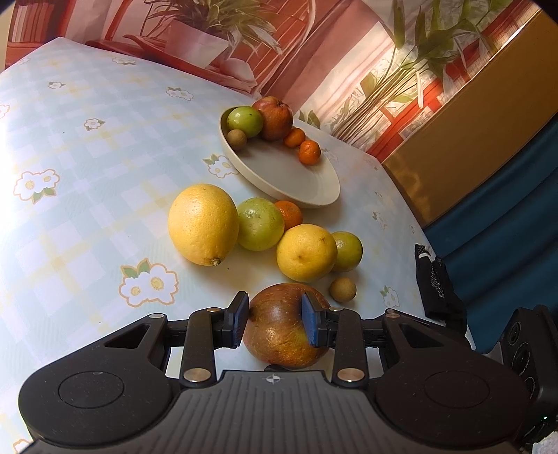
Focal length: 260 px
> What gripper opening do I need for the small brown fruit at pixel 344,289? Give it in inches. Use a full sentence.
The breadth of the small brown fruit at pixel 344,289 is about 1.1 inches.
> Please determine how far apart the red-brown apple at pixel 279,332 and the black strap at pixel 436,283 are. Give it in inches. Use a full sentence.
The direct distance between the red-brown apple at pixel 279,332 and the black strap at pixel 436,283 works out to 15.8 inches.
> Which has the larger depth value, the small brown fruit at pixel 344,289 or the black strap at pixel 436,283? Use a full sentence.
Out of the small brown fruit at pixel 344,289 and the black strap at pixel 436,283, the one further from the camera is the black strap.
